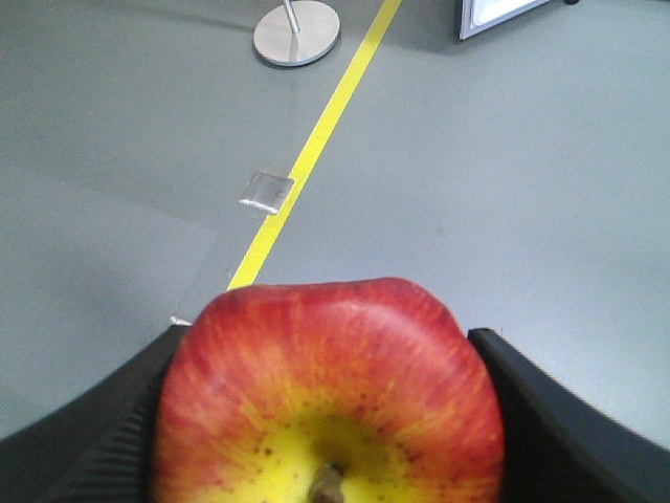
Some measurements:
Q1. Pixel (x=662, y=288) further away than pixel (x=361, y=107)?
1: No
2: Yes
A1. 1

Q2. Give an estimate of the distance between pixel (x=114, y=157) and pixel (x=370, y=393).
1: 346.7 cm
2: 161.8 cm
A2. 2

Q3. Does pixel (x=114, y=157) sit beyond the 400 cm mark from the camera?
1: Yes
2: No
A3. 2

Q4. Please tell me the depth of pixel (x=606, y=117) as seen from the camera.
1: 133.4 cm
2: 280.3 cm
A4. 1

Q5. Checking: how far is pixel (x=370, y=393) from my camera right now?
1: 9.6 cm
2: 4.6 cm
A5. 1

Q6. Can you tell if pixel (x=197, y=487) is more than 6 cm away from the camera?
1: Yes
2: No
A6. 1

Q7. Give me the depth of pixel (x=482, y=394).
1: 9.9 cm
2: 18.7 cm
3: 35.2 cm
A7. 1

